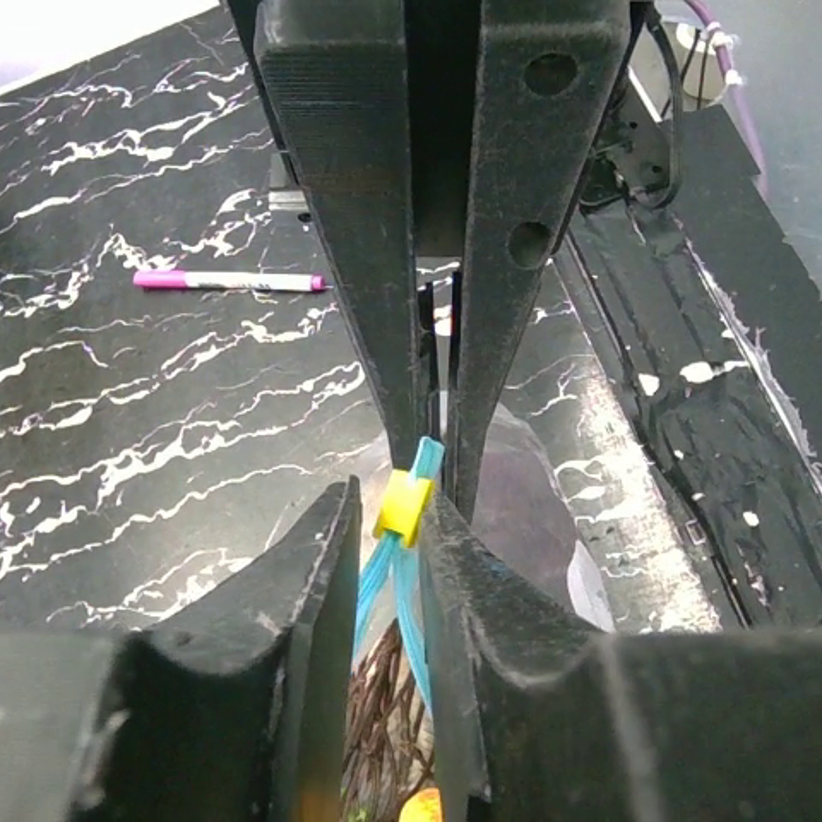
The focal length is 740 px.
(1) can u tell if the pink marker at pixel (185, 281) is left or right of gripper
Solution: left
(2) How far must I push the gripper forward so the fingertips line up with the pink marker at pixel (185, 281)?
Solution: 32.9 cm in the pointing direction.
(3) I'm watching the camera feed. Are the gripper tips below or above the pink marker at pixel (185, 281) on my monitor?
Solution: In the picture, the gripper tips are below the pink marker at pixel (185, 281).
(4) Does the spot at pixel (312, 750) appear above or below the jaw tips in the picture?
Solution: The spot at pixel (312, 750) appears below the jaw tips in the picture.
